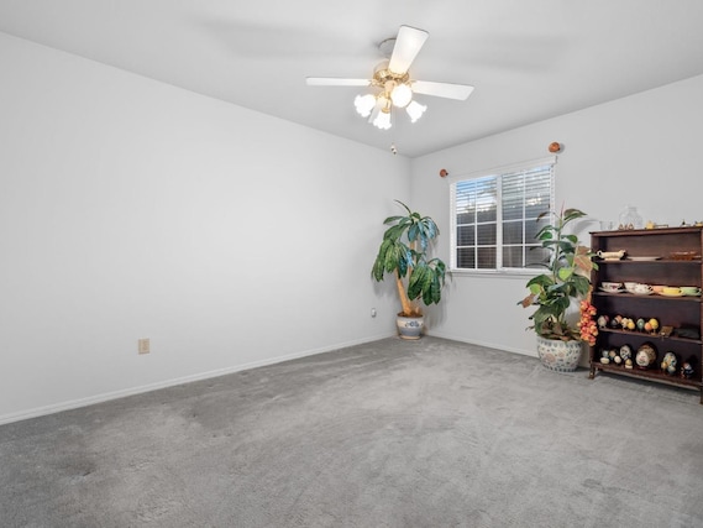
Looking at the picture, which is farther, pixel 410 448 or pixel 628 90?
pixel 628 90

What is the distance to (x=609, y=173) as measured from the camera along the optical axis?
3.37 meters

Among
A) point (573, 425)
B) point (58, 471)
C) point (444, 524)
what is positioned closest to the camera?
point (444, 524)

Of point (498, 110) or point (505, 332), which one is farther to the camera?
point (505, 332)

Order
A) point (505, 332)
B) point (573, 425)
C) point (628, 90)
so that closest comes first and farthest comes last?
point (573, 425) < point (628, 90) < point (505, 332)

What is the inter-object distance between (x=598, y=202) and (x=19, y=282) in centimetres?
490

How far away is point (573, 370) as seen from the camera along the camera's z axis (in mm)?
3416

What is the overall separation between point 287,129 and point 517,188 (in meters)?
2.74

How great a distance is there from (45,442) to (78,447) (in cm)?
26

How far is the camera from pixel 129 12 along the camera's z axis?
224cm

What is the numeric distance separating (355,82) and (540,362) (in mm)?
3263

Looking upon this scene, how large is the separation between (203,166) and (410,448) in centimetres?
293

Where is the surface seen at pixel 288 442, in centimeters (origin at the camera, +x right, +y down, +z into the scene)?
(-38, 108, 216)

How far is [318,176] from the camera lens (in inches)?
167

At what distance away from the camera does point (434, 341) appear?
4.67m

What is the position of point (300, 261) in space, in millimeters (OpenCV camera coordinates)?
(-573, -28, 4067)

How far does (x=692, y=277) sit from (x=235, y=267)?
4.10 meters

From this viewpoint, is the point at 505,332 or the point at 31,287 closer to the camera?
the point at 31,287

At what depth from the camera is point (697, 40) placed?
2373 mm

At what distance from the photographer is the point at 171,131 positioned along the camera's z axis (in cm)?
317

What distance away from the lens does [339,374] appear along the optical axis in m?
3.43

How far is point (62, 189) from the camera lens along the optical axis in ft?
8.72

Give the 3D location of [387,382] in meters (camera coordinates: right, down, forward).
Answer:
(0.33, 1.06, 3.17)
